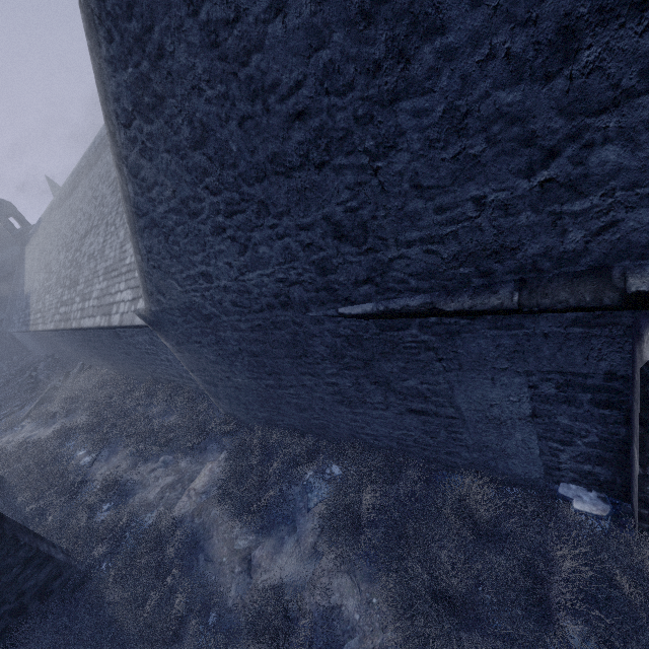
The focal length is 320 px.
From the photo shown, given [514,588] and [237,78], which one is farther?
[514,588]

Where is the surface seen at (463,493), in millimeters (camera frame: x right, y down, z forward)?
(1687, 2043, 3926)

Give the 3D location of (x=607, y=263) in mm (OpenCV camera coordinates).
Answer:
(1800, -390, 2061)

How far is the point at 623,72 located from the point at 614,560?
3.77 meters

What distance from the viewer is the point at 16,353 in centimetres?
3206

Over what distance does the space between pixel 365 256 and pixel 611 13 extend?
6.20 ft

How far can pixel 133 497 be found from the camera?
6.95 m

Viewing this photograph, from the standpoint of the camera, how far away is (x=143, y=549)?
5285 millimetres

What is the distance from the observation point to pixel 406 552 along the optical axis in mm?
3668

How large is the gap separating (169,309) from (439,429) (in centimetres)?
455

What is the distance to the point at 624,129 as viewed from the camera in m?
1.66

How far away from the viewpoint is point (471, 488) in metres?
4.05

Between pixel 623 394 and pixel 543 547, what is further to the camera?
pixel 543 547

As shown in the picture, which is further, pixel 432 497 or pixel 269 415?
pixel 269 415

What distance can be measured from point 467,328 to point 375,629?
11.0 ft

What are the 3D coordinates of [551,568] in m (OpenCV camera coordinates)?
(2.17, 2.34, 3.11)

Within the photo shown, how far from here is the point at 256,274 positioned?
379cm

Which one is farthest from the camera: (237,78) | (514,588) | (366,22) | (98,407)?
(98,407)

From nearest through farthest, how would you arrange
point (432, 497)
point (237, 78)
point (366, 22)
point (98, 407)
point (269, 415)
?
point (366, 22) < point (237, 78) < point (432, 497) < point (269, 415) < point (98, 407)

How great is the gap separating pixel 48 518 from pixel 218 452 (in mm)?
4251

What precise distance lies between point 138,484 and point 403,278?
7.70 metres

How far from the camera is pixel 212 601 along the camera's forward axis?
4.29 metres

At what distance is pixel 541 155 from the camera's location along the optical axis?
1.89m
